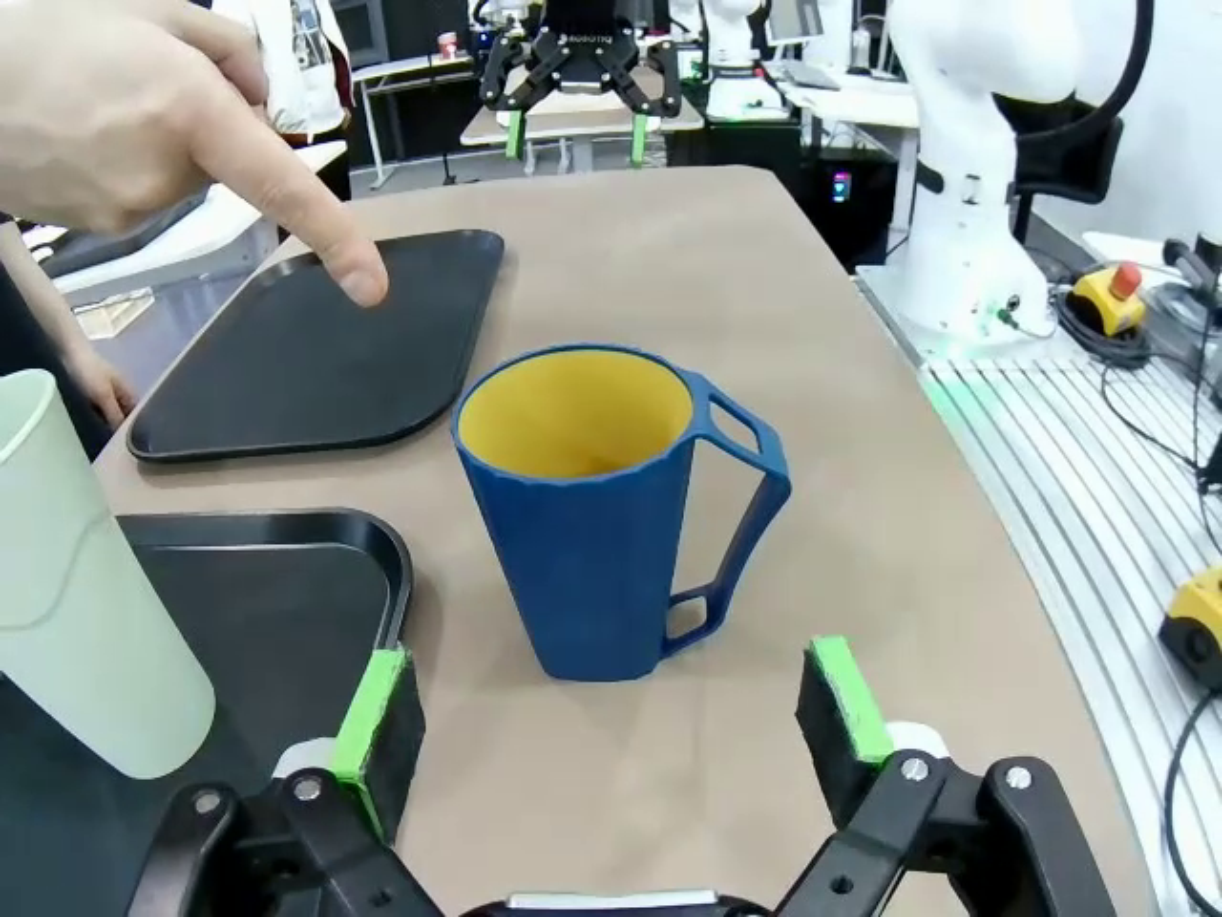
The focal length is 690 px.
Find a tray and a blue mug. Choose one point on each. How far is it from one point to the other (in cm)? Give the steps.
Tray: pixel (281, 600), depth ≈ 30.9 cm
Blue mug: pixel (575, 438), depth ≈ 25.9 cm
Difference across the image ≈ 16.6 cm
Depth difference = 30.9 − 25.9 = 5.0 cm
Total distance = √(difference across the image² + depth difference²) = √(16.6² + 5.0²) = 17.3 cm
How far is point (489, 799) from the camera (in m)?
0.233
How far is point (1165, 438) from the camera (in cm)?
58.0
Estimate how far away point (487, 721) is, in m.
0.260
